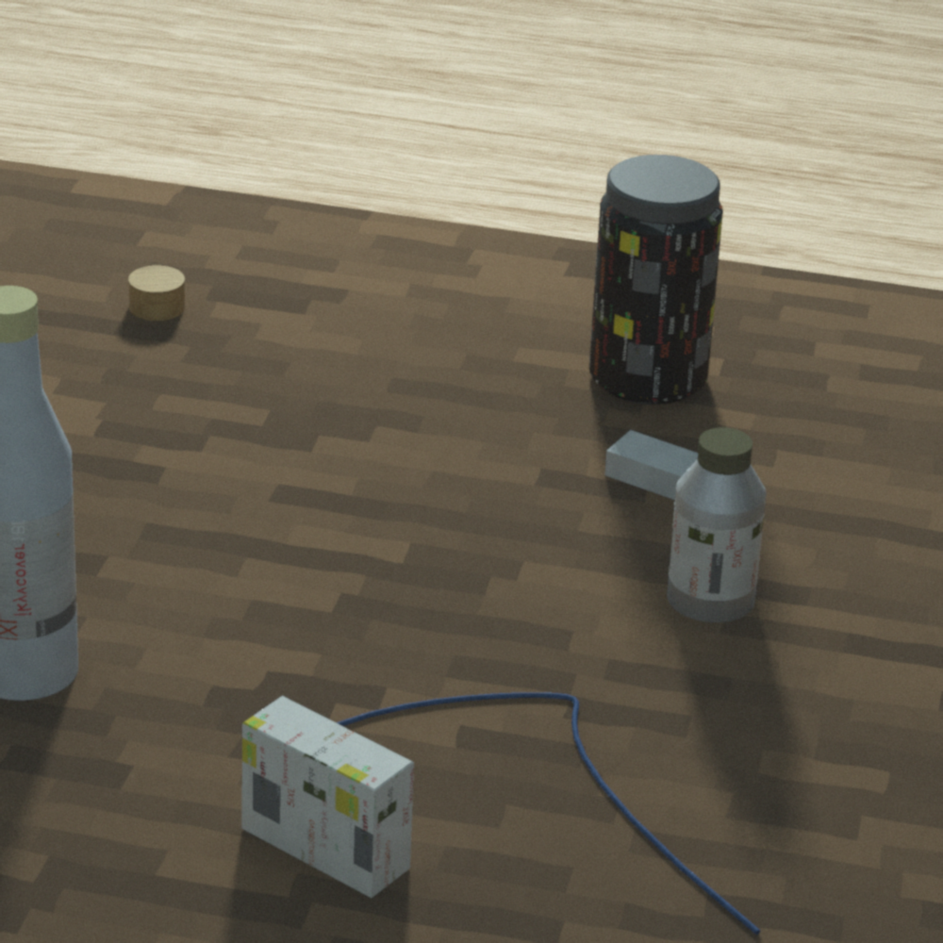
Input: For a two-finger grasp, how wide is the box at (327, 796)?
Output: Approximately 0.1 metres
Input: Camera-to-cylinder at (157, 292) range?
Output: Approximately 2.1 metres
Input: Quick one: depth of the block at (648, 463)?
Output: Approximately 1.9 metres
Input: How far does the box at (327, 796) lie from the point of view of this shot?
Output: Approximately 1.6 metres
